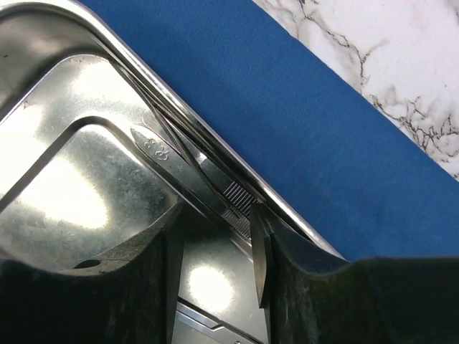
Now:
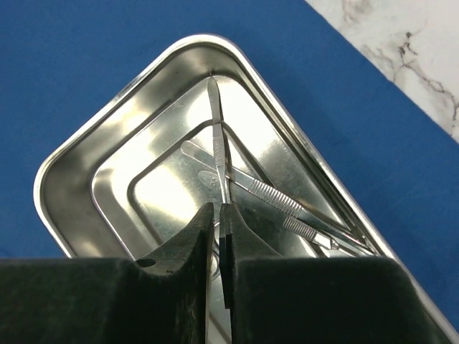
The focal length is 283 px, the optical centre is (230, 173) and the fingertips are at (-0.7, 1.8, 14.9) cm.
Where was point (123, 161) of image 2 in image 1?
out of view
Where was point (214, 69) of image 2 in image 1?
[70, 46]
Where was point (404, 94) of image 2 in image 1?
[310, 53]
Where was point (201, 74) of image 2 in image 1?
[52, 54]
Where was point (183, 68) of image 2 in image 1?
[14, 48]
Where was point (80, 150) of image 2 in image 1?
out of view
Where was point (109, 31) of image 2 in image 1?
out of view
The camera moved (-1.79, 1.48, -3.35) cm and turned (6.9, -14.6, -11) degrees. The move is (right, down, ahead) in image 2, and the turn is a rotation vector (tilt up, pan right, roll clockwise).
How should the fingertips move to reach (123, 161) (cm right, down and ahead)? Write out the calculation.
Same point in image 1: out of view, so can't triangulate
Depth ≈ 20.8 cm
Right of the camera = (x − centre x) × depth / focal length = (123 − 230) × 20.8 / 283 = -7.9 cm
Down from the camera = (y − centre y) × depth / focal length = (161 − 173) × 20.8 / 283 = -0.9 cm
From the fingertips = (right, down, depth) − fingertips = (-7.9, -0.9, 20.8) − (-0.7, 1.8, 14.9) = (-7.2, -2.7, 5.9) cm
Between the fingers? no
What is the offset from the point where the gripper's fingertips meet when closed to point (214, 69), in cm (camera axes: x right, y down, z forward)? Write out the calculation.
Same point in image 1: (70, 46)
Lens distortion: small
With the camera's turn undone = (70, 46) rotated by (-6.9, 14.6, 11) degrees = (179, 76)
Parallax in x = 179 − 214 = -35 px
Pixels from centre = 179 − 230 = -51 px
Depth = (focal length × move right − pixels from centre × move ahead) / parallax = (283 × (-1.79) − (-51) × (-3.35)) / (-35) = (-506.57 − 170.85) / (-35) = -677.42 / (-35) = 19.4 cm
Right of the camera = (x − centre x) × depth / focal length = (214 − 230) × 19.4 / 283 = -1.1 cm
Down from the camera = (y − centre y) × depth / focal length = (69 − 173) × 19.4 / 283 = -7.1 cm
From the fingertips = (right, down, depth) − fingertips = (-1.1, -7.1, 19.4) − (-0.7, 1.8, 14.9) = (-0.4, -8.9, 4.5) cm
Between the fingers? no
